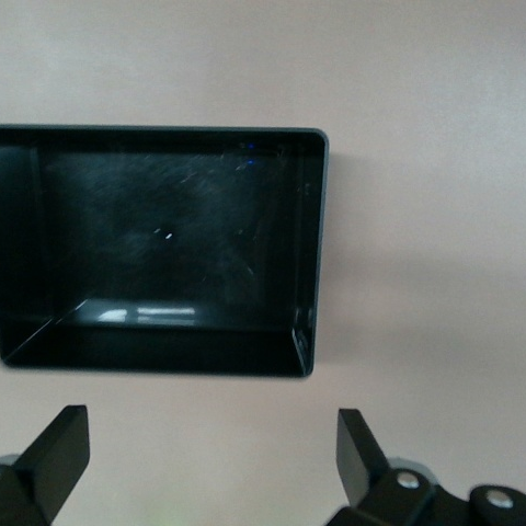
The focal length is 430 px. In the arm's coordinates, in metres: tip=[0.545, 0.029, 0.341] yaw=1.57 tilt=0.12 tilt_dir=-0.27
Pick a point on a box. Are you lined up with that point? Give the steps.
Box: pixel (155, 345)
Going straight down, the gripper lands at: (241, 249)
Error right in the image ≈ -0.096 m
Error up in the image ≈ -0.098 m
Image right, in the arm's axes = (cos(yaw), sin(yaw)) = (cos(1.57), sin(1.57)) = (0.001, 1.000)
Image up, in the arm's axes = (-sin(yaw), cos(yaw)) = (-1.000, 0.001)
Move = error right · image right + error up · image up = -0.096 · (0.001, 1.000) + (-0.098) · (-1.000, 0.001) = (0.098, -0.096) m
Goal = tip + move = (0.545, 0.029) + (0.098, -0.096) = (0.643, -0.067) m
Distance to move = √(0.098² + (-0.096)²) = 0.137 m
Lined up (within 0.02 m)? 0.137 ≥ 0.02, so no
